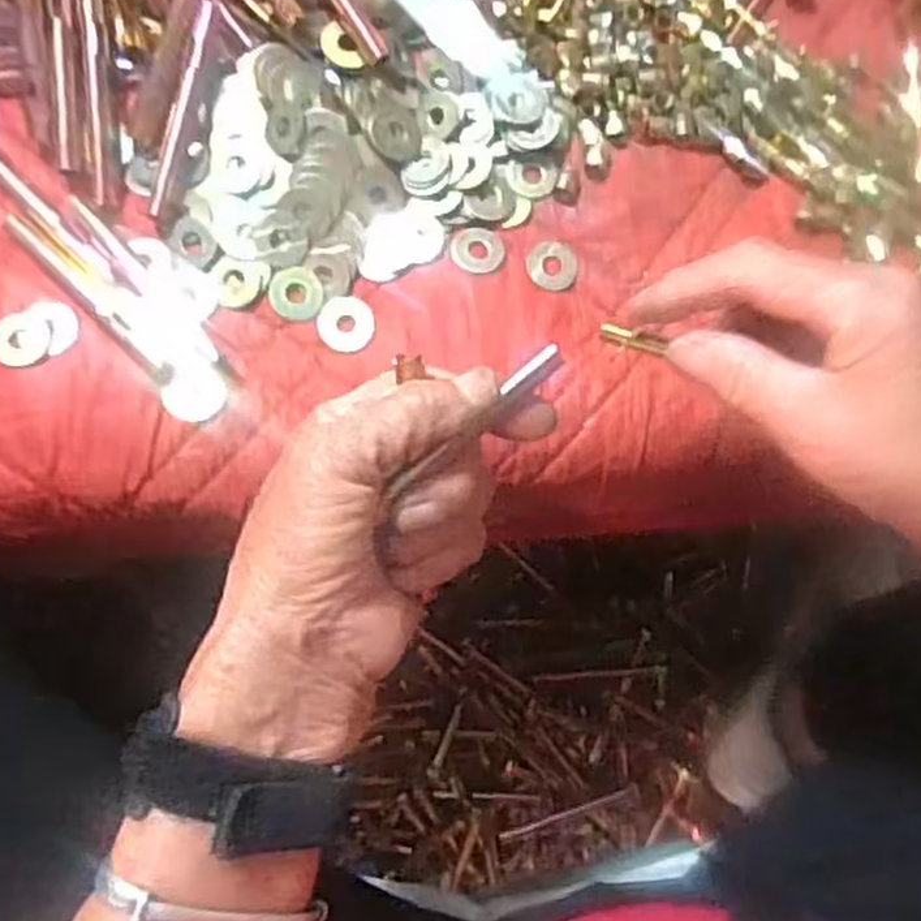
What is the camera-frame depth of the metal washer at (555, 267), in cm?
40.0
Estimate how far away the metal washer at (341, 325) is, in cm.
38.4
